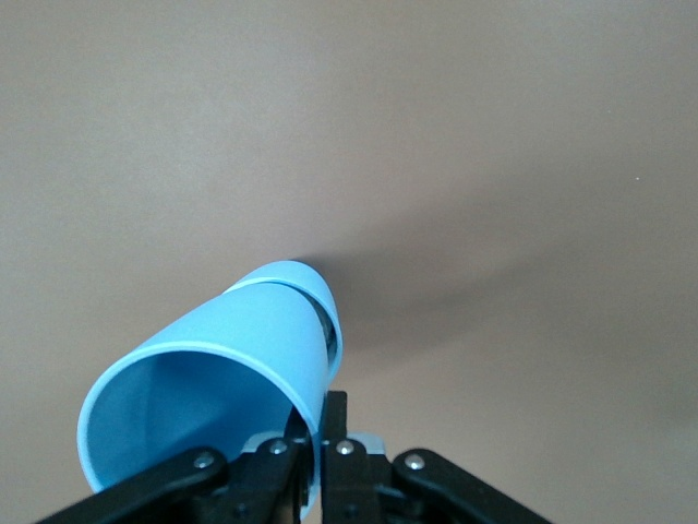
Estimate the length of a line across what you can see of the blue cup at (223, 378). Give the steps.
Physical size ≈ 6.8 cm
Edges: (112, 366), (326, 391)
Size in pixels = sqrt((326 - 112)^2 + (391 - 366)^2) = 215 px
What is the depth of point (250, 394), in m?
0.197
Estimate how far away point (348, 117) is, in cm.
30.9
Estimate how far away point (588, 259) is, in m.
0.335
